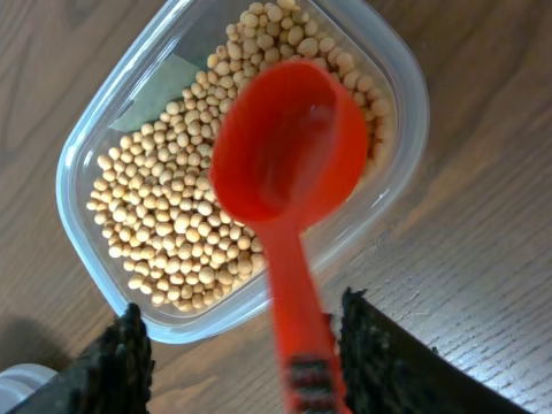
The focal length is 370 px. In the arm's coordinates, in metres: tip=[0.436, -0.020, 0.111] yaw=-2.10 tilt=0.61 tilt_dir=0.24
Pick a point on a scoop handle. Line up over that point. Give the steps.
Scoop handle: at (286, 263)
Spot straight below the gripper: (330, 268)
Offset right in the image ≈ 0.003 m
Offset up in the image ≈ 0.016 m
Image right, in the arm's axes = (cos(yaw), sin(yaw)) = (cos(-2.10), sin(-2.10)) = (-0.505, -0.863)
Image up, in the arm's axes = (-sin(yaw), cos(yaw)) = (0.863, -0.505)
Move = offset right · image right + offset up · image up = 0.003 · (-0.505, -0.863) + 0.016 · (0.863, -0.505) = (0.012, -0.011) m
Target = tip + move = (0.436, -0.020) + (0.012, -0.011) = (0.448, -0.031) m
Distance to move = √(0.012² + (-0.011)²) = 0.016 m
Lined up before moving (within 0.02 m)? 0.016 < 0.02, so yes
